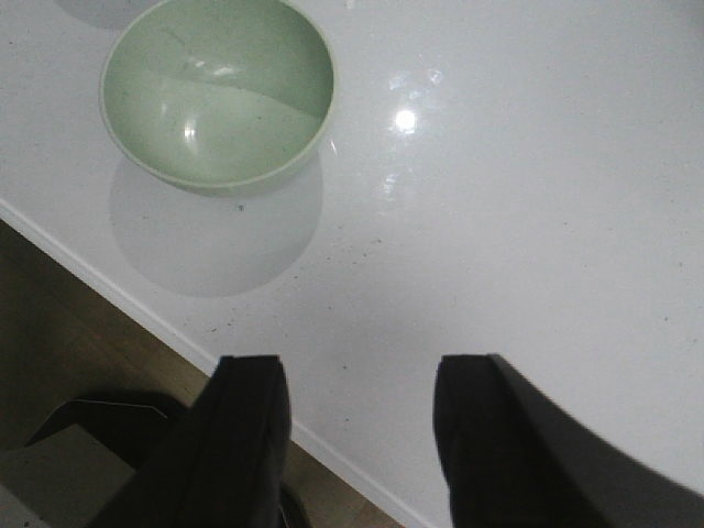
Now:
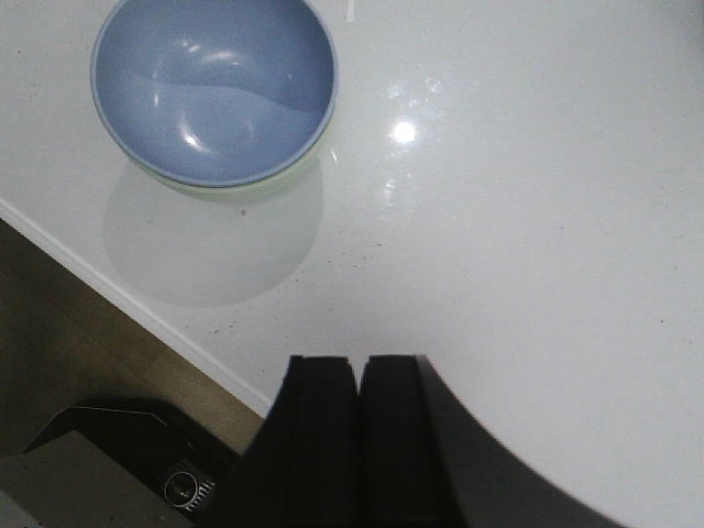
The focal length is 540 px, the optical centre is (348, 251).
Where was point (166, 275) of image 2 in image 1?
[163, 272]
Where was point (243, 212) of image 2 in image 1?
[241, 208]
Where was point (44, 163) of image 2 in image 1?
[38, 158]
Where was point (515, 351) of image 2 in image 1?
[517, 348]
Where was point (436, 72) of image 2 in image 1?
[437, 63]
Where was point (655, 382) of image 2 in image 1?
[659, 379]
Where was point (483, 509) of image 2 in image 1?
on the gripper
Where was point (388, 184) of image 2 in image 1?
[388, 178]
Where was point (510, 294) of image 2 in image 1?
[513, 290]
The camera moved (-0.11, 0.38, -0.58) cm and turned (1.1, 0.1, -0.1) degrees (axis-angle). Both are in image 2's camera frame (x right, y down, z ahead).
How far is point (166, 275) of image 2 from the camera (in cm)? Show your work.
In image 1: (163, 272)
Lens distortion: small
Without the rotation = (163, 272) rotated by (-1.1, -0.1, 0.1) degrees = (162, 282)
Disparity in y = 282 - 275 = 7 px, too small to triangulate
Estimated depth ≈ 33.9 cm
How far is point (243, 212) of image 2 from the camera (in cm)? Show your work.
In image 1: (241, 208)
Lens distortion: small
Without the rotation = (241, 208) rotated by (-1.1, -0.1, 0.1) degrees = (240, 218)
Disparity in y = 218 - 212 = 6 px, too small to triangulate
Estimated depth ≈ 35.6 cm
